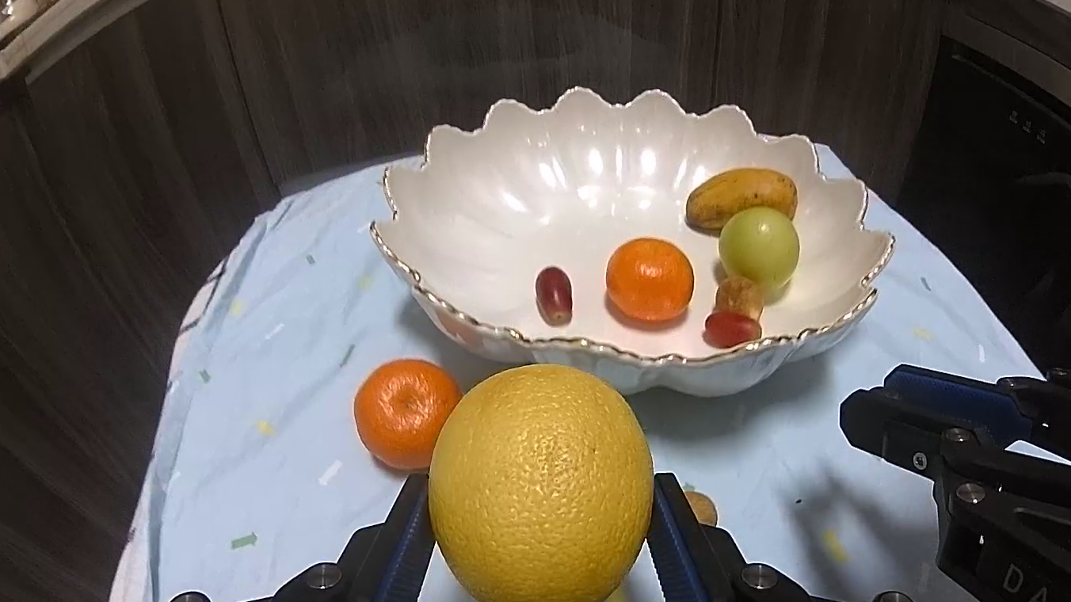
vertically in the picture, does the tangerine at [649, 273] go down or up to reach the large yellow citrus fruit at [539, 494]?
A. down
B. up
A
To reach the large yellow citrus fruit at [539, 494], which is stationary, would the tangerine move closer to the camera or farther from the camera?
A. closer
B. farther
A
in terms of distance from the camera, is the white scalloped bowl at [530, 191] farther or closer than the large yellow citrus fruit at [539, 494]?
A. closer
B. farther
B
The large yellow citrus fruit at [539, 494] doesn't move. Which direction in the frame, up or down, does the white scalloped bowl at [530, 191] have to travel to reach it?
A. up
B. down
B
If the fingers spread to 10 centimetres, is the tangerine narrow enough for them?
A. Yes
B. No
A
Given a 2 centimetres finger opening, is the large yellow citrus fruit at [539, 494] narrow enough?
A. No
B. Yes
A
